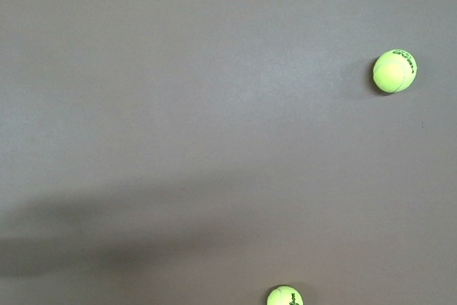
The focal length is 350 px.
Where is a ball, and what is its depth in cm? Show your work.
Pixel: (395, 69)
Endpoints: (380, 56), (409, 85)
Apparent size = √((409 − 380)² + (85 − 56)²) = 41 px
Real size ≈ 6.6 cm
Depth = focal length × real size / apparent size = 350 × 6.6 / 41 = 56.3 cm
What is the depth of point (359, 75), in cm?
59.8
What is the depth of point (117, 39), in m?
0.573
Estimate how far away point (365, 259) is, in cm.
67.5
